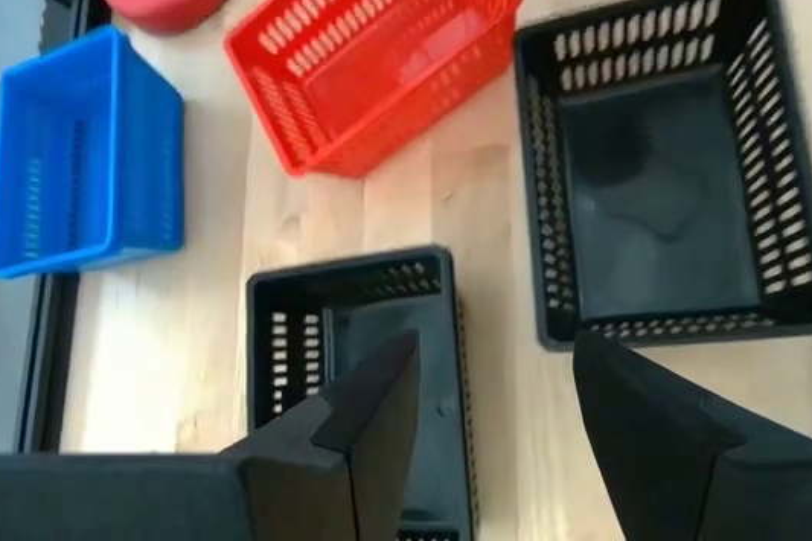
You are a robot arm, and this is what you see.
Input: To set a sponge in the same half of the image as the black basket at (681, 249), should the robot put it in the left or right half?
Output: right
Input: To slip past the blue basket at (89, 204) without contact, should the gripper travel along the right or left part of the frame?
Output: right
Input: With x increasing rightward, is the step dx from the image centre to the black basket at (681, 249) positive?
Output: yes
